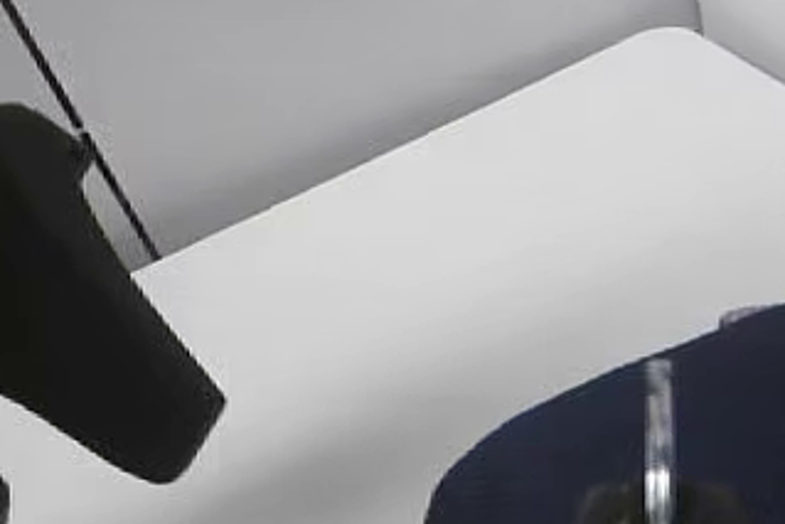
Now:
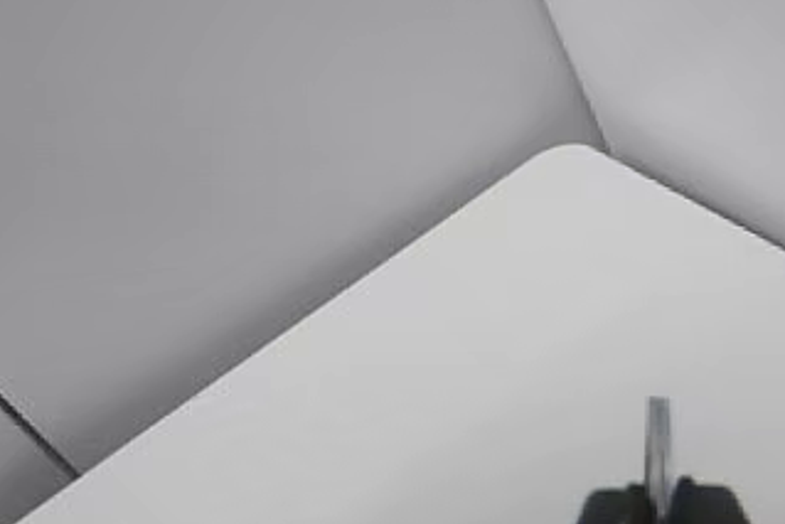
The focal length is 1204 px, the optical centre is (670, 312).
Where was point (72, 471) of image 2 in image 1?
[155, 251]
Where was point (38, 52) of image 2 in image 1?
out of view
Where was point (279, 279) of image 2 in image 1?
[382, 104]
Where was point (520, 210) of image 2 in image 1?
[623, 79]
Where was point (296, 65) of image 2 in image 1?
out of view
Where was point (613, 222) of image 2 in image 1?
[718, 101]
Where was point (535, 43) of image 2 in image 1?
out of view
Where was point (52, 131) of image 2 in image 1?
out of view
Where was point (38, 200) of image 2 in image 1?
out of view
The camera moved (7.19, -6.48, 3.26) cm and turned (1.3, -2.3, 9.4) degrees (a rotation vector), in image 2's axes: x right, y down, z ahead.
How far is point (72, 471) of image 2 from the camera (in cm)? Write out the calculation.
Match in image 1: (155, 251)
Lens distortion: small
Corrected for the turn = (155, 251) rotated by (-1.3, 2.3, -9.4) degrees = (210, 359)
Disparity in x = 210 - 72 = 138 px
Pixels from centre = 210 - 670 = -460 px
Depth = (focal length * move right - pixels from centre * move ahead) / disparity = (1204 * 7.19 - (-460) * 3.26) / 138 = (8656.76 - (-1499.6)) / 138 = 10156.36 / 138 = 73.6 cm
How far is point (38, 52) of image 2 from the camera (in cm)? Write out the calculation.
Match in image 1: out of view, so can't triangulate
Depth by eye ~ 62.0 cm
